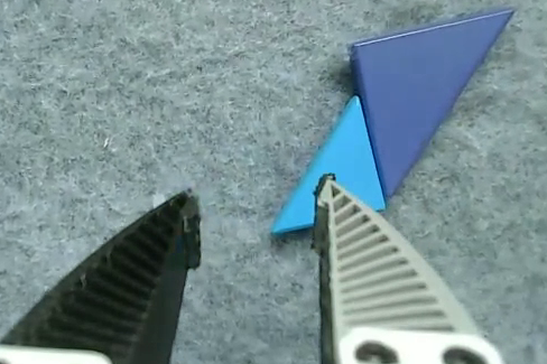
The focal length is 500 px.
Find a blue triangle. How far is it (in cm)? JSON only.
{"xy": [411, 74], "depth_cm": 14.6}
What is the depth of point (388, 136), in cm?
14.6
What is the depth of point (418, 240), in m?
0.155
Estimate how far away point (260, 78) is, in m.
0.158
